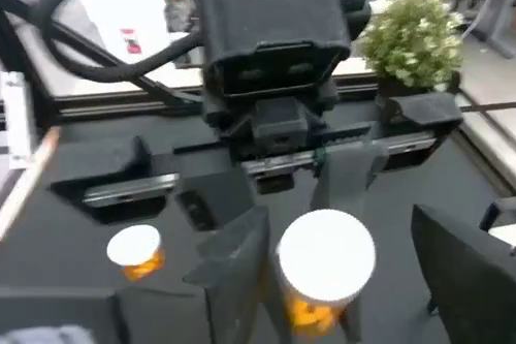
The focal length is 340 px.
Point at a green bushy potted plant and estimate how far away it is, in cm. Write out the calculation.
Position in the image: (411, 37)
Edge pixels: (363, 54), (457, 30)
Apparent size = sqrt((457 - 363)^2 + (54 - 30)^2) = 97 px
Actual size ≈ 14.9 cm
Depth = focal length * actual size / apparent size = 340 * 14.9 / 97 = 52.2 cm
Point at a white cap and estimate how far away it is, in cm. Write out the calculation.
Position in the image: (325, 249)
Edge pixels: (289, 227), (364, 284)
Apparent size = sqrt((364 - 289)^2 + (284 - 227)^2) = 94 px
Actual size ≈ 2.6 cm
Depth = focal length * actual size / apparent size = 340 * 2.6 / 94 = 9.4 cm
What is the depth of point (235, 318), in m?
0.072
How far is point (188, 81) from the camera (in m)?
0.701
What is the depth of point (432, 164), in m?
0.542
